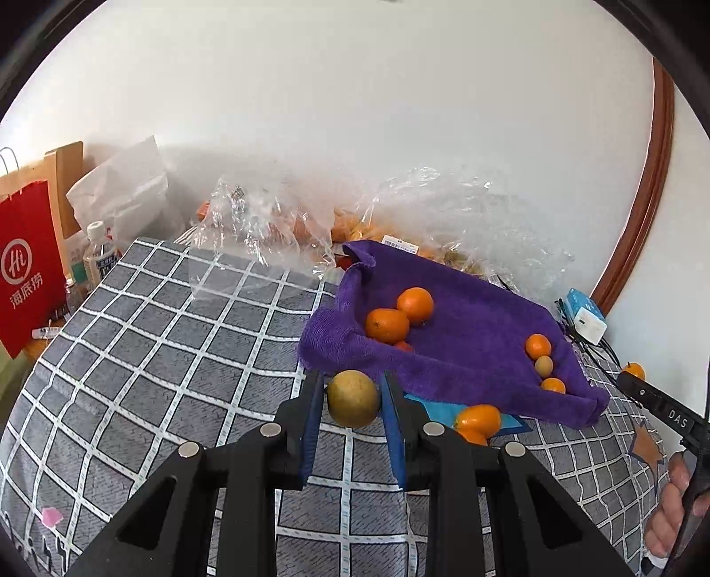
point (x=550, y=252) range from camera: 40 cm.
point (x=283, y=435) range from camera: 7 cm.
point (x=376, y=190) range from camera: 41 cm.
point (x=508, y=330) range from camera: 34 cm.
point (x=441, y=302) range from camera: 35 cm.
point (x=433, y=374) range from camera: 21 cm.
